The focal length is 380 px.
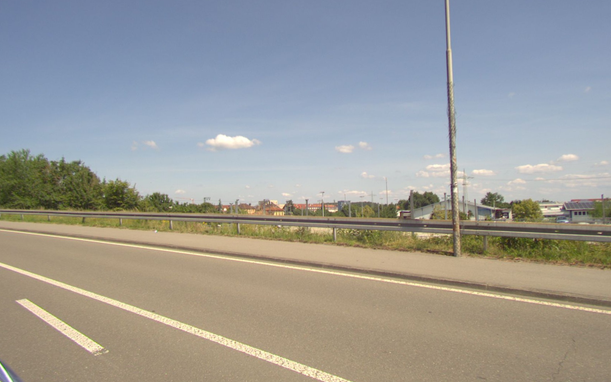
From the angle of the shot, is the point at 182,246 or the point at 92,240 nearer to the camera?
the point at 182,246

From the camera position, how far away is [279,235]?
12.6 meters

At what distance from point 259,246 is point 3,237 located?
1313cm

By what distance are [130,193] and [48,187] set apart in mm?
13507

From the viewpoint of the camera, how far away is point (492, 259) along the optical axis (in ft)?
25.5

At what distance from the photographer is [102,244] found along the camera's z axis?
12.7m

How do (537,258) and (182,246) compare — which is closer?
(537,258)

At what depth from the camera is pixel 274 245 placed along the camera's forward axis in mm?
10858

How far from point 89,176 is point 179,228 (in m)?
16.1

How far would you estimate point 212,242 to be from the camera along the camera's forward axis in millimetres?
11765

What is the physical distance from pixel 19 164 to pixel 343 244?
3266 centimetres

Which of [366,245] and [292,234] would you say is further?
[292,234]

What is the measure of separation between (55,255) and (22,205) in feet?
87.6

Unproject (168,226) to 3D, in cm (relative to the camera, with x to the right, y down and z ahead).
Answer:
(-585, 149, 1604)

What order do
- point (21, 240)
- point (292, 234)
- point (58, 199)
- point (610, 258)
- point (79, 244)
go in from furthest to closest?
point (58, 199), point (21, 240), point (79, 244), point (292, 234), point (610, 258)

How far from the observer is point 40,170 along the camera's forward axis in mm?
30396

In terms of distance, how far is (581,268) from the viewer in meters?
6.87

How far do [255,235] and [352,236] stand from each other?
3.48 meters

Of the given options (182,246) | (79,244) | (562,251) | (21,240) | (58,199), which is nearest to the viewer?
(562,251)

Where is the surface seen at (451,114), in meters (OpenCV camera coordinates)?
(3.23, -1.64, 8.29)

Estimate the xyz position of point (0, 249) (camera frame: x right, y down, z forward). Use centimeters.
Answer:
(-970, 180, 1196)

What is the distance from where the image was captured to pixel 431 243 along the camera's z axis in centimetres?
938

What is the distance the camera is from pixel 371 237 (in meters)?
11.0
